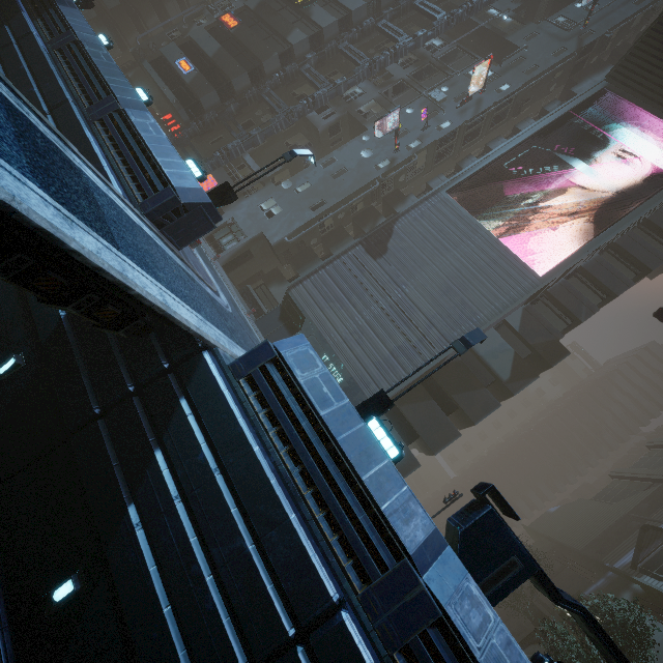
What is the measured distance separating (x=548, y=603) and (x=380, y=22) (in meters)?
51.4

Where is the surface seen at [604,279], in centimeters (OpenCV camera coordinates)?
(1781, -341, 2162)

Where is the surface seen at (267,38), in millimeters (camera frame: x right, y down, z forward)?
(-5546, -25477, 28859)

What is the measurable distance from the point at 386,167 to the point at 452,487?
7676 cm

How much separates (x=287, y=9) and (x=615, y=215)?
131 ft

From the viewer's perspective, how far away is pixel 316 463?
734 centimetres

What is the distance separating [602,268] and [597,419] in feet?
234

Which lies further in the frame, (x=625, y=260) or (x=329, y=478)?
(x=625, y=260)

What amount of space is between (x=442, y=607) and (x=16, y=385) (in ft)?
36.4

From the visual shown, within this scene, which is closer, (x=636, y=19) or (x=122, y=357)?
(x=122, y=357)

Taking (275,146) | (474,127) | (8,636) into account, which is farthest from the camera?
(275,146)

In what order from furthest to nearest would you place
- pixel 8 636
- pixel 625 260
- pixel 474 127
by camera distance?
pixel 474 127 > pixel 625 260 > pixel 8 636

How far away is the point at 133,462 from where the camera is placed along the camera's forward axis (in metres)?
7.22

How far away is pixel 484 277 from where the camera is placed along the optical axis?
1958cm

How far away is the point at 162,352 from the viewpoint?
8.15 meters

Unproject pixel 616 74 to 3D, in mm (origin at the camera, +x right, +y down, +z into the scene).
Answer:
(19896, -17946, 23109)

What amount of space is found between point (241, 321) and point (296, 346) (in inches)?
333

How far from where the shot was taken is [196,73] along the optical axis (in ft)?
91.6

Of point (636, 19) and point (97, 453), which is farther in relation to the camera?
point (636, 19)

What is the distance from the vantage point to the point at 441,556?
684cm

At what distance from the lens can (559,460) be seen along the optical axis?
71.6m

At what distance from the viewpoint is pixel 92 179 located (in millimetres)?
7527

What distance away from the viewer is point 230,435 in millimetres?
7141
